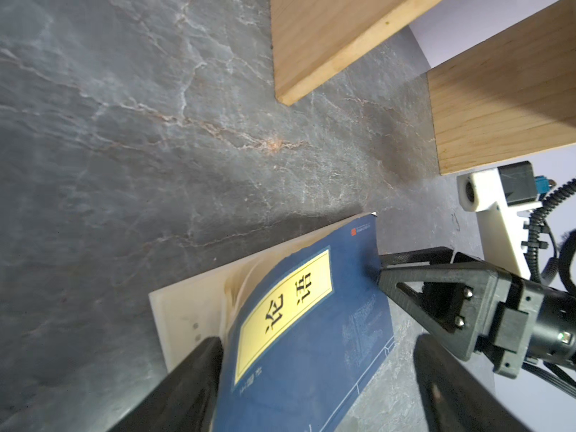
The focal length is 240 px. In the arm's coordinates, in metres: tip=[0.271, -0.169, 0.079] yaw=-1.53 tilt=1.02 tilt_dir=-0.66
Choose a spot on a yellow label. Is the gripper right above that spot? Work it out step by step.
Yellow label: at (303, 287)
Where the gripper would land: (253, 337)
Gap right in the image ≈ 0.040 m
Gap up in the image ≈ 0.021 m
Image right, in the arm's axes = (cos(yaw), sin(yaw)) = (cos(-1.53), sin(-1.53)) = (0.041, -0.999)
Image up, in the arm's axes = (-sin(yaw), cos(yaw)) = (0.999, 0.041)
Move = gap right × image right + gap up × image up = 0.040 × (0.041, -0.999) + 0.021 × (0.999, 0.041) = (0.023, -0.039) m
Goal = tip + move = (0.271, -0.169) + (0.023, -0.039) = (0.294, -0.208) m
Length of the move = √(0.023² + (-0.039)²) = 0.045 m
Lined up (within 0.02 m)? 0.045 ≥ 0.02, so no
